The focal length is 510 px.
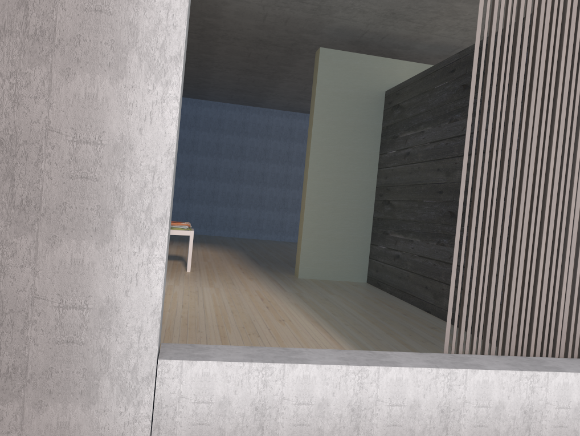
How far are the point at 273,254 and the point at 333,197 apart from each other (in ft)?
8.12

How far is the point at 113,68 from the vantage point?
1.53 metres

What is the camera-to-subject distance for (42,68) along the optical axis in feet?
4.88

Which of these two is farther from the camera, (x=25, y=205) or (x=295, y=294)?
(x=295, y=294)

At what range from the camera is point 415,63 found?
5.68m

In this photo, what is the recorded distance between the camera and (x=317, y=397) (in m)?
1.70

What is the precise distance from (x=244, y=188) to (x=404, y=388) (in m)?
9.06

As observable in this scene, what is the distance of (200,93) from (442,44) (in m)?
5.32

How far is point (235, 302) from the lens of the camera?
3908mm

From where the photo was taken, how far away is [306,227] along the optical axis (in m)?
5.52

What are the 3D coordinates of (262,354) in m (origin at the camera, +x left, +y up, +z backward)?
(0.09, -0.47, -1.76)

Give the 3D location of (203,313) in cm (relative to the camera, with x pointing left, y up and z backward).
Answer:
(59, -65, -342)

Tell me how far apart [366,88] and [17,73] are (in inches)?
179

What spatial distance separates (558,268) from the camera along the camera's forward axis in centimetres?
210

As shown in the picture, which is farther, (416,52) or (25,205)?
(416,52)

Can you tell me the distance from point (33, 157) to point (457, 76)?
3.48 m

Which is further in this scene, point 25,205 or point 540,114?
point 540,114

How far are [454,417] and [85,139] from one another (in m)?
1.56

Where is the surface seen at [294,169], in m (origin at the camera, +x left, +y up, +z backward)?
(-0.10, 1.04, -10.82)

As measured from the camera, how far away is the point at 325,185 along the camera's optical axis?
218 inches

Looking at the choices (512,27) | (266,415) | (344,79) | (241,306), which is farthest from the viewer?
(344,79)

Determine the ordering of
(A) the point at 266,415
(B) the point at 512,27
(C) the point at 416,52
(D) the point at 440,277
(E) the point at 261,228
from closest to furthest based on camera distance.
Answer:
1. (A) the point at 266,415
2. (B) the point at 512,27
3. (D) the point at 440,277
4. (C) the point at 416,52
5. (E) the point at 261,228

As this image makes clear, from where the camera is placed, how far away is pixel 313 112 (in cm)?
549
